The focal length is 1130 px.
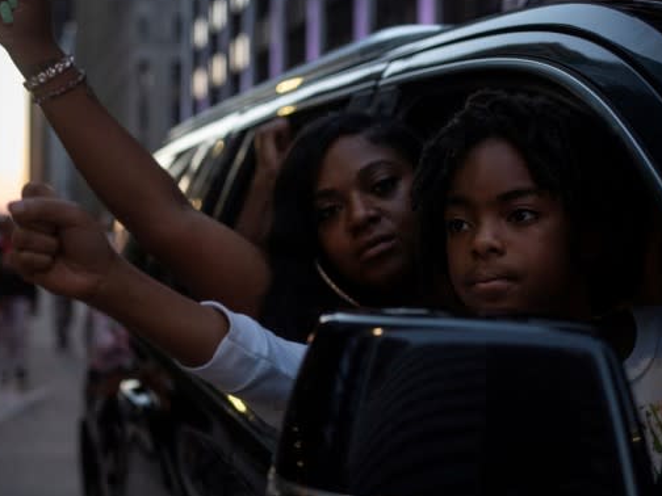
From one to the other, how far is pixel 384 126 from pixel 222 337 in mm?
836

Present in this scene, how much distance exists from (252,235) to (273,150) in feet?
0.78

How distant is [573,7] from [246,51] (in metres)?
47.2

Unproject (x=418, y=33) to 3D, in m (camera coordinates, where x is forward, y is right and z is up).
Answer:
(3.06, 0.23, 0.57)

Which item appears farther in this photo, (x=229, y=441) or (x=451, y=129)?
(x=229, y=441)

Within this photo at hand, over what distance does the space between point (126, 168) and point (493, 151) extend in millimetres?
753

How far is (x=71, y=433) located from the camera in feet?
32.4

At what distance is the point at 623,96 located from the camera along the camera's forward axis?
1482 millimetres

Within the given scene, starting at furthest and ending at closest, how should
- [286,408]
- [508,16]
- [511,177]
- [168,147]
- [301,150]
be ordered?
1. [168,147]
2. [301,150]
3. [508,16]
4. [511,177]
5. [286,408]

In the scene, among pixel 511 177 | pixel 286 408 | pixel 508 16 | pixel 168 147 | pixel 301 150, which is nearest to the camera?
pixel 286 408

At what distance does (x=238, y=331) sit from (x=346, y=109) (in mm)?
960

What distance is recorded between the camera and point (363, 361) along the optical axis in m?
1.03

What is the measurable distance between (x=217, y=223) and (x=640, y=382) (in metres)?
0.95

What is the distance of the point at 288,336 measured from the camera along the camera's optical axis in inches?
85.1

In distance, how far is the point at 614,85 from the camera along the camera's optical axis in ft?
4.96

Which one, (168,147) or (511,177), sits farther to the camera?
(168,147)

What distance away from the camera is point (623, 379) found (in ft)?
3.29

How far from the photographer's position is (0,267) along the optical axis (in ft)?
44.6

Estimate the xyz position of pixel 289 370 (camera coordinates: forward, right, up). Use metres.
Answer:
(1.74, -0.06, -0.19)

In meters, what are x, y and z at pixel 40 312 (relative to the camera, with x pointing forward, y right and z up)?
(31.14, -8.12, -1.81)

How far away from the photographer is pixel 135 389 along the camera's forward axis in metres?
3.30

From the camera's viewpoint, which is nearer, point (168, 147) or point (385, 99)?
point (385, 99)

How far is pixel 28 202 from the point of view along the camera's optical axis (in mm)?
1407
